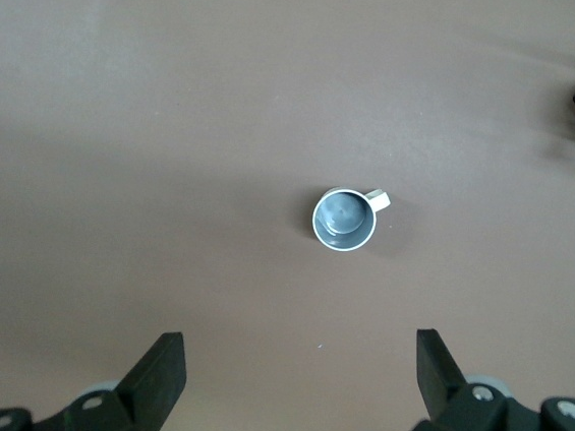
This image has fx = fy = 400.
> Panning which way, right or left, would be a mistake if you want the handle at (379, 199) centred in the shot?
left
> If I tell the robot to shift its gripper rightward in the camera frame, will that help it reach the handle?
yes
